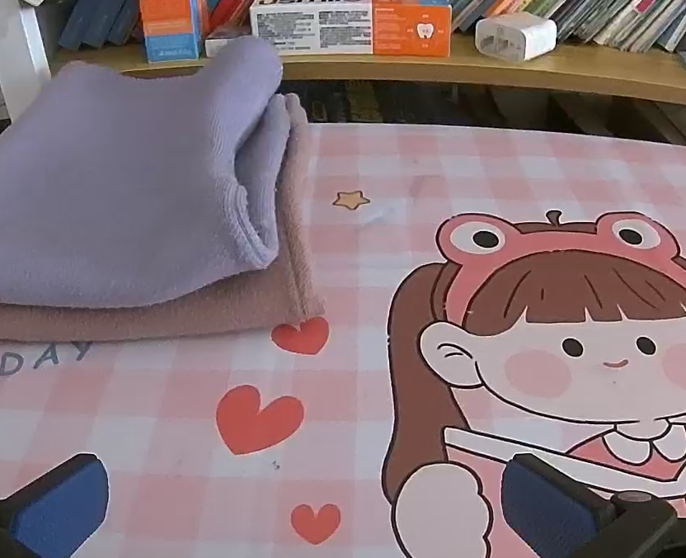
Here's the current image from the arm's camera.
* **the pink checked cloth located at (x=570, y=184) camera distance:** 14 inches
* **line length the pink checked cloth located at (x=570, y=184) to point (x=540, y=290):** 4 inches
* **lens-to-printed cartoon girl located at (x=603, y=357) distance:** 10 inches
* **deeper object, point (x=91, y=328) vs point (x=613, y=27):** point (x=613, y=27)
